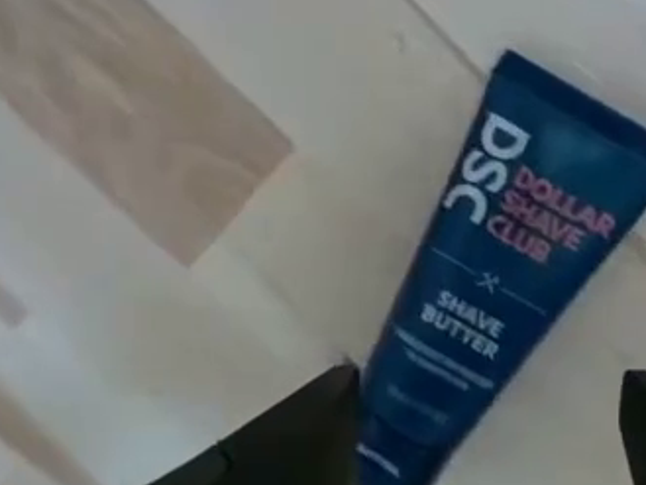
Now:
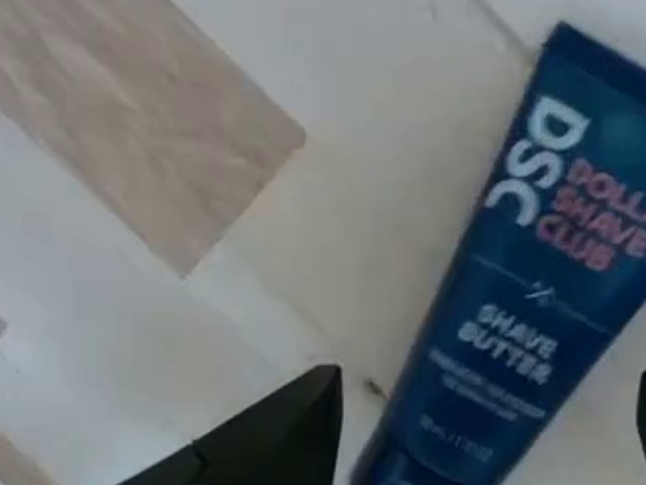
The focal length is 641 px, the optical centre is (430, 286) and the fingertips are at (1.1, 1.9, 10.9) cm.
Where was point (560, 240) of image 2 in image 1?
[507, 236]
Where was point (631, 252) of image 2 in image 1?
[567, 246]
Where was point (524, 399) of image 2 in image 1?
[476, 372]
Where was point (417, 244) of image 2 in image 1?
[387, 239]
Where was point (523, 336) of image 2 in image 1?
[475, 318]
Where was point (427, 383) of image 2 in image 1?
[394, 358]
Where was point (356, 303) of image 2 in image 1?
[335, 291]
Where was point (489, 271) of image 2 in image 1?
[446, 263]
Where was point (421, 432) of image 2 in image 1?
[389, 400]
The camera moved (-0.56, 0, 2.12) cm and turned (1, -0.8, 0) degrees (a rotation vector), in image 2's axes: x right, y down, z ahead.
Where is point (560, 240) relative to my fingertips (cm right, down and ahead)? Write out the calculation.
Match in image 1: (507, 236)
Lens distortion: small
With the camera's turn undone = (507, 236) rotated by (-1, 0.8, 0) degrees = (516, 247)
Disparity in x = 516 - 560 = -44 px
Pixels from centre = 516 - 430 = 86 px
Depth = (focal length * move right - pixels from centre * move ahead) / disparity = (641 * (-0.56) - 86 * 2.12) / (-44) = (-358.96 - 182.32) / (-44) = -541.28 / (-44) = 12.3 cm
Right of the camera = (x - centre x) * depth / focal length = (560 - 430) * 12.3 / 641 = 2.5 cm
Down from the camera = (y - centre y) * depth / focal length = (240 - 286) * 12.3 / 641 = -0.9 cm
From the fingertips = (right, down, depth) - fingertips = (2.5, -0.9, 12.3) - (1.1, 1.9, 10.9) = (1.4, -2.8, 1.4) cm
Between the fingers? no
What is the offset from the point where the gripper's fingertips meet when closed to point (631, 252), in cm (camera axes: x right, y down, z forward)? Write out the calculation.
Match in image 1: (567, 246)
Lens distortion: small
With the camera's turn undone = (567, 246) rotated by (-1, 0.8, 0) degrees = (576, 257)
Disparity in x = 576 - 631 = -55 px
Pixels from centre = 576 - 430 = 146 px
Depth = (focal length * move right - pixels from centre * move ahead) / disparity = (641 * (-0.56) - 146 * 2.12) / (-55) = (-358.96 - 309.52) / (-55) = -668.48 / (-55) = 12.2 cm
Right of the camera = (x - centre x) * depth / focal length = (631 - 430) * 12.2 / 641 = 3.8 cm
Down from the camera = (y - centre y) * depth / focal length = (252 - 286) * 12.2 / 641 = -0.6 cm
From the fingertips = (right, down, depth) - fingertips = (3.8, -0.6, 12.2) - (1.1, 1.9, 10.9) = (2.7, -2.5, 1.3) cm
Between the fingers? no
